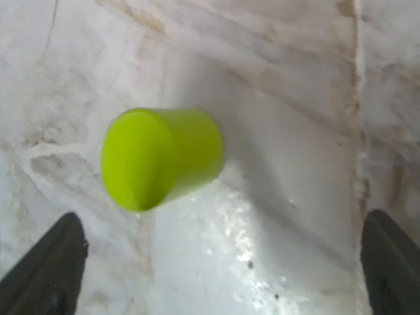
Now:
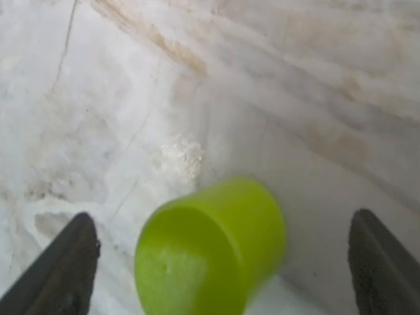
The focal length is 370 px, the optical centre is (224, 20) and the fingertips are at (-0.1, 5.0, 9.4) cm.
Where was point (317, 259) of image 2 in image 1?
[245, 164]
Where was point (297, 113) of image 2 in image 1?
[231, 56]
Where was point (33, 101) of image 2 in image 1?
[27, 68]
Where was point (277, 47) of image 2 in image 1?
[217, 6]
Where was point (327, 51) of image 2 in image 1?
[254, 6]
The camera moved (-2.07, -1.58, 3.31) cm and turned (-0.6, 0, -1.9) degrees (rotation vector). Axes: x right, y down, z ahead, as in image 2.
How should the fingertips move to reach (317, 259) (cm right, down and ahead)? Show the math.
Match in image 1: (245, 164)
Lens distortion: small
With the camera's turn undone = (245, 164) rotated by (0.6, 0, 1.9) degrees = (240, 160)
Parallax in y = 160 - 259 = -99 px
Pixels from centre = 160 - 20 = 140 px
Depth = (focal length * move down - pixels from centre * move ahead) / parallax = (370 * (-1.58) - 140 * 3.31) / (-99) = (-584.6 - 463.4) / (-99) = -1048 / (-99) = 10.6 cm
Right of the camera ≈ 2.7 cm
Down from the camera ≈ 6.4 cm
From the fingertips = (right, down, depth) - fingertips = (2.7, 6.4, 10.6) - (-0.1, 5.0, 9.4) = (2.8, 1.4, 1.2) cm
Between the fingers? maybe
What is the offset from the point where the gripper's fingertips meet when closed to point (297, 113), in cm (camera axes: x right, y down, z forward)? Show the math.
Match in image 1: (231, 56)
Lens distortion: small
With the camera's turn undone = (231, 56) rotated by (0.6, 0, 1.9) degrees = (230, 52)
Parallax in x = 230 - 297 = -67 px
Pixels from centre = 230 - 224 = 6 px
Depth = (focal length * move right - pixels from centre * move ahead) / parallax = (370 * (-2.07) - 6 * 3.31) / (-67) = (-765.9 - 19.86) / (-67) = -785.76 / (-67) = 11.7 cm
Right of the camera = (x - centre x) * depth / focal length = (297 - 224) * 11.7 / 370 = 2.3 cm
Down from the camera = (y - centre y) * depth / focal length = (113 - 20) * 11.7 / 370 = 2.9 cm
From the fingertips = (right, down, depth) - fingertips = (2.3, 2.9, 11.7) - (-0.1, 5.0, 9.4) = (2.4, -2.1, 2.3) cm
Between the fingers? no
